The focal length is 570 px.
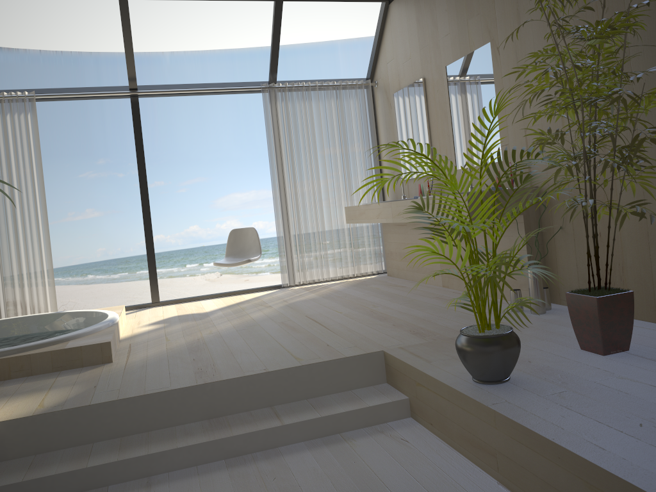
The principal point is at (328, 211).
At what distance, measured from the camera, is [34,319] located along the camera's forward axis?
460 centimetres

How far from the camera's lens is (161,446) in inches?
95.6

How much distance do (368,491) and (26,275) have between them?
4.21 metres

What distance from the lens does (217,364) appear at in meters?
3.03

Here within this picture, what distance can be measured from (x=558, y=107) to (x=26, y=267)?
4630 mm

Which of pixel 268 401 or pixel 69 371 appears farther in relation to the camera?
pixel 69 371

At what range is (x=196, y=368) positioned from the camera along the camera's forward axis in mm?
2992

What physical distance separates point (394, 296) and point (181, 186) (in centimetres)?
1194

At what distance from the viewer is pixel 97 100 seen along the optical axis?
14928 millimetres

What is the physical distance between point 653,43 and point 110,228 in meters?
14.2

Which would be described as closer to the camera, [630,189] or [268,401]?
[268,401]

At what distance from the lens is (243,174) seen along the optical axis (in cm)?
1591

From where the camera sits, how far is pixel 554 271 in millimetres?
3666

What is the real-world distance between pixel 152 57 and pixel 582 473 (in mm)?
15698

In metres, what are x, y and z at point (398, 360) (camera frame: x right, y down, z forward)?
(0.35, 0.73, 2.78)

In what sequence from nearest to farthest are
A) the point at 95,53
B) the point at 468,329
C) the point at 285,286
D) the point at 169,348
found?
the point at 468,329 < the point at 169,348 < the point at 285,286 < the point at 95,53

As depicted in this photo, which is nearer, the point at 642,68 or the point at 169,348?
the point at 642,68

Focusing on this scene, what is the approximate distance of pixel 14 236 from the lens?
5083 millimetres

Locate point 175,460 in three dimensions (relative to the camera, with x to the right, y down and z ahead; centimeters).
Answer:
(-64, 105, 239)

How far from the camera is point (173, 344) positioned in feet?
12.0

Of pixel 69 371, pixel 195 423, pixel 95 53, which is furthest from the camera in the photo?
pixel 95 53

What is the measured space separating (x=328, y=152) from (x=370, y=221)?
1.07m

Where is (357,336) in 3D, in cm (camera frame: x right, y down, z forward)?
(18, 74, 336)
